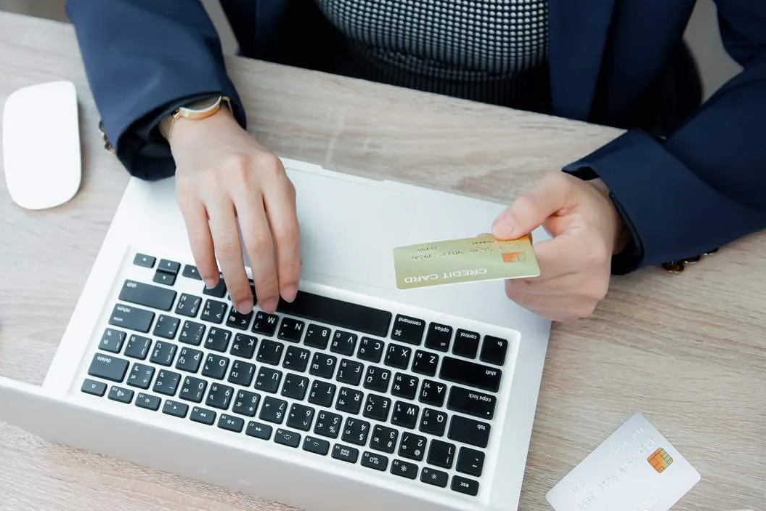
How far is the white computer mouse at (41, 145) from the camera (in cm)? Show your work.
Opposite edges: (38, 83), (48, 209)
Actual size ≈ 12.4 cm
Size in the image = √((48 − 38)² + (209 − 83)²) = 126 px
Focal length ≈ 720 px
Distance from the camera = focal length × actual size / size in the image = 720 × 12.4 / 126 = 70.9 cm
